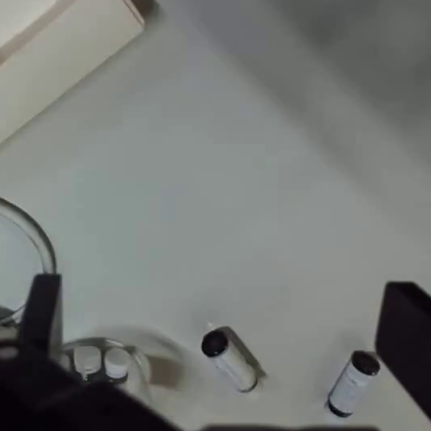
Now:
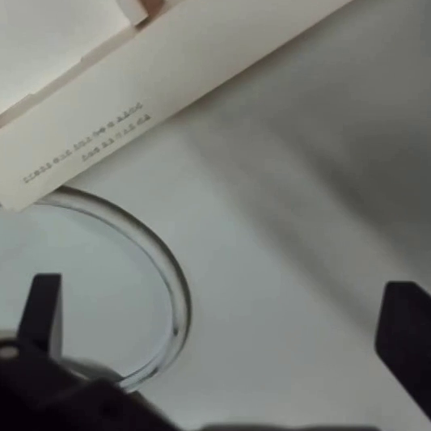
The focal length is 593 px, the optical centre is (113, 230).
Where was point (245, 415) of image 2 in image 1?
[106, 324]
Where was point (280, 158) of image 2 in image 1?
[97, 147]
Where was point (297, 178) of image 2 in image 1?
[111, 159]
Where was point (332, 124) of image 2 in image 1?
[128, 121]
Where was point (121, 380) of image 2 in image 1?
[13, 314]
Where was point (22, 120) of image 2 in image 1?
out of view
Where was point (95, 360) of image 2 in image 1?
out of view
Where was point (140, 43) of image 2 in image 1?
out of view
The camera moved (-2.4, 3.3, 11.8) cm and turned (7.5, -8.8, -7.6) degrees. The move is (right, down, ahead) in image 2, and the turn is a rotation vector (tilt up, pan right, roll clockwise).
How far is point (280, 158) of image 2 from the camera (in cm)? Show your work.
In image 1: (97, 147)
Lens distortion: small
Without the rotation = (97, 147) rotated by (-7.5, 8.8, 7.6) degrees = (194, 229)
Parallax in x = 194 - 280 = -86 px
Pixels from centre = 194 - 113 = 81 px
Depth = (focal length * move right - pixels from centre * move ahead) / parallax = (593 * (-2.4) - 81 * 11.8) / (-86) = (-1423.2 - 955.8) / (-86) = -2379 / (-86) = 27.7 cm
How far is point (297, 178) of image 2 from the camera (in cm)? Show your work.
In image 1: (111, 159)
Lens distortion: small
Without the rotation = (111, 159) rotated by (-7.5, 8.8, 7.6) degrees = (207, 243)
Parallax in x = 207 - 297 = -90 px
Pixels from centre = 207 - 113 = 94 px
Depth = (focal length * move right - pixels from centre * move ahead) / parallax = (593 * (-2.4) - 94 * 11.8) / (-90) = (-1423.2 - 1109.2) / (-90) = -2532.4 / (-90) = 28.1 cm
